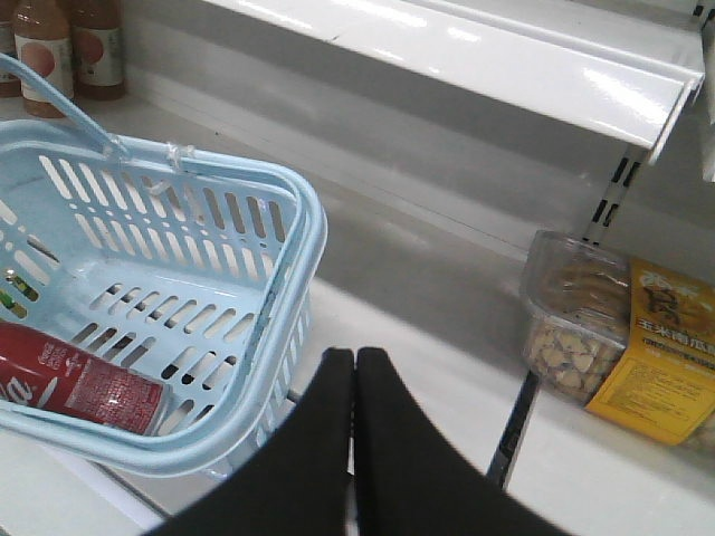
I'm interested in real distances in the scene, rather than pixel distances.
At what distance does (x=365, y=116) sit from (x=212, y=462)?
516mm

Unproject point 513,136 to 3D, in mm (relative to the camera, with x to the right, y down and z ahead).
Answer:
(172, -126, 613)

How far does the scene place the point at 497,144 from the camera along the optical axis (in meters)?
0.62

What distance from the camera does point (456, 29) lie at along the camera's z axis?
25.2cm

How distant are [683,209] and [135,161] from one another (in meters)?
0.51

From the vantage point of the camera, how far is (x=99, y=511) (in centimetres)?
34.9

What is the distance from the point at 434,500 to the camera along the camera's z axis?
0.07 metres

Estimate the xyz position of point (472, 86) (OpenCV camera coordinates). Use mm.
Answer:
(52, -75, 254)

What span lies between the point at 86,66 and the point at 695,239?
32.38 inches

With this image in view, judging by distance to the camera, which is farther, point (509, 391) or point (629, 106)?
point (509, 391)

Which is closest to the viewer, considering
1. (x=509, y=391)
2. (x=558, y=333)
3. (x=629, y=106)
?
(x=629, y=106)

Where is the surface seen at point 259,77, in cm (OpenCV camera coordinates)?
(-13.3, -23.5, 75.1)

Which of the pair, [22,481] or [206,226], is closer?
[22,481]

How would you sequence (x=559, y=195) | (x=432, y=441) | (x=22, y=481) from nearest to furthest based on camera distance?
(x=432, y=441)
(x=22, y=481)
(x=559, y=195)

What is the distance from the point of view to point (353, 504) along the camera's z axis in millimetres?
105

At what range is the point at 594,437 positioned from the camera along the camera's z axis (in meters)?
0.45

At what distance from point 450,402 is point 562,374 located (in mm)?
97

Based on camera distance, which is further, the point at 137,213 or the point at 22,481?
the point at 137,213

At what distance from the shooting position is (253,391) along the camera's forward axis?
0.885ft

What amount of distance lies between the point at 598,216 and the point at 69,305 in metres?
0.53

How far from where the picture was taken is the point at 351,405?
92mm

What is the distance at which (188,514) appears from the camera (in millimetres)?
61

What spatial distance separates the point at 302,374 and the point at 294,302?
0.17 meters
